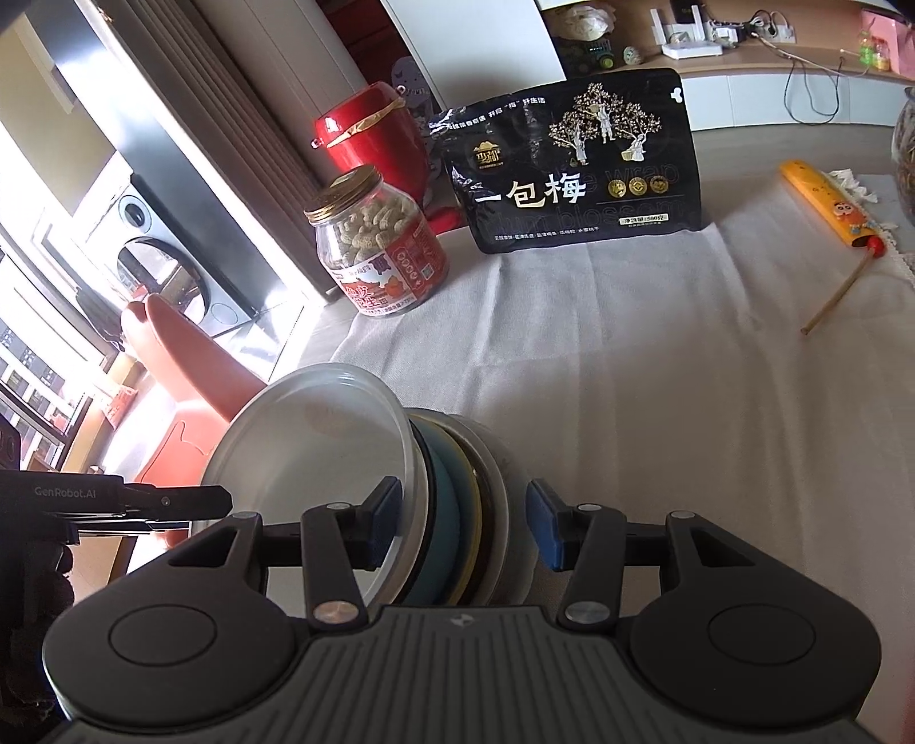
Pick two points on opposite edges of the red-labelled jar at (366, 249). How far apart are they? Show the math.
True size ≈ 11.4 cm
Endpoints: (332, 276), (419, 209)
Apparent size = √((419 − 332)² + (276 − 209)²) = 110 px
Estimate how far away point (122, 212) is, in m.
1.178
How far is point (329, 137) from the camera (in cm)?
98.8
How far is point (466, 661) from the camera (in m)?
0.046
